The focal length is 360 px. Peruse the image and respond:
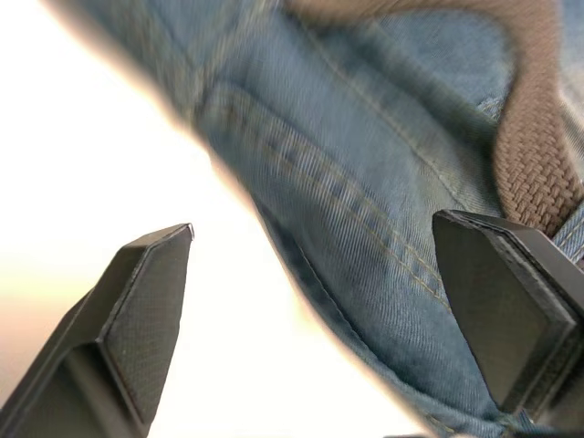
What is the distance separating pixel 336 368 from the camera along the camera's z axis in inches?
5.68

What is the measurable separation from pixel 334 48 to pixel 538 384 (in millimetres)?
128

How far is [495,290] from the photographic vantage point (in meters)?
0.070

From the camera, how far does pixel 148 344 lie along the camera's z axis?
0.071 metres

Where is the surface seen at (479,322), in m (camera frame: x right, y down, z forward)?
(0.041, 0.023, 0.076)

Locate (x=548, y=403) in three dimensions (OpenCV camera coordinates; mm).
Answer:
(45, 33, 62)

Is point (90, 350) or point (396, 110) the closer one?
point (90, 350)

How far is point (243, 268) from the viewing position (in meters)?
0.139

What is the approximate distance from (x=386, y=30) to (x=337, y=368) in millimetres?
139

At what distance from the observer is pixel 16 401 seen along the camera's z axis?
0.176 feet

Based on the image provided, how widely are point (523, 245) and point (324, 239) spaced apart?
0.234ft

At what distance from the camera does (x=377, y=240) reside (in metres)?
0.129

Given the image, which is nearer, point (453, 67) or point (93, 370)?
point (93, 370)

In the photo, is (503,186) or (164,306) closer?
(164,306)

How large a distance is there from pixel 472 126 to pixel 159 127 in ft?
0.416

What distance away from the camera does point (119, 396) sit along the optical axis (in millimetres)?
63

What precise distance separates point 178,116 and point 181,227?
0.059 meters

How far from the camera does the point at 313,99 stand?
0.134 m

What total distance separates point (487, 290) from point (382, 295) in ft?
0.206

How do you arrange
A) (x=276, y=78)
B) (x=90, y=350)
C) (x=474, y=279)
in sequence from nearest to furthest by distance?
(x=90, y=350)
(x=474, y=279)
(x=276, y=78)

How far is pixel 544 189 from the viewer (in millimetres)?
138

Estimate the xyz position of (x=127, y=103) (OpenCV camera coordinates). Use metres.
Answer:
(-0.062, -0.042, 0.134)

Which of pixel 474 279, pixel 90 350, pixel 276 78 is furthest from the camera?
pixel 276 78
